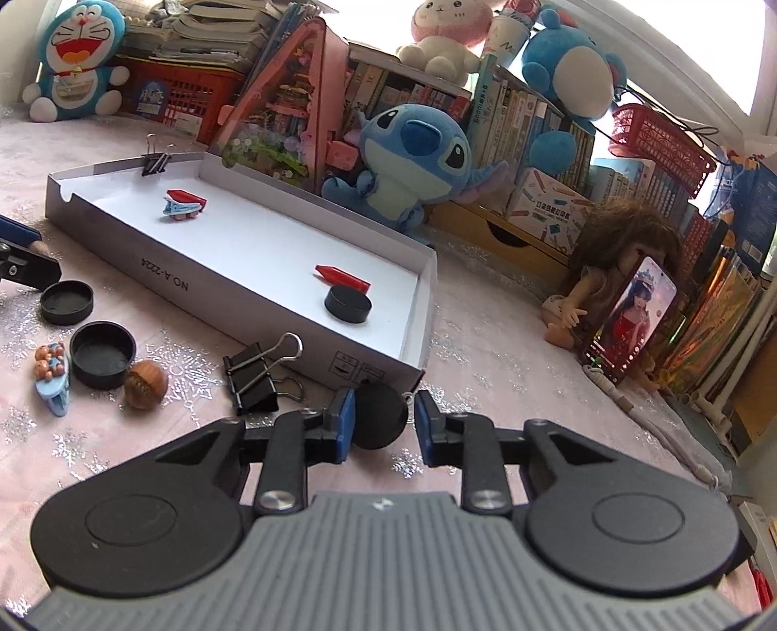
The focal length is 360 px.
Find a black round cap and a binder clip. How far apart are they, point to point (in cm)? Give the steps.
Black round cap: at (379, 418), depth ≈ 14.4 cm
Binder clip: at (258, 374), depth ≈ 15.7 cm
Gap in the image plane ≈ 5.8 cm
Depth gap = 15.7 − 14.4 = 1.3 cm
Straight-line distance = √(gap in the image plane² + depth gap²) = √(5.8² + 1.3²) = 5.9 cm
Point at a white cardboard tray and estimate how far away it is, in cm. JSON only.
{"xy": [194, 282], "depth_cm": 17.3}
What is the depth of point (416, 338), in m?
0.232
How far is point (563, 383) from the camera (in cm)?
31.4
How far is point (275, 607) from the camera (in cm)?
3.3
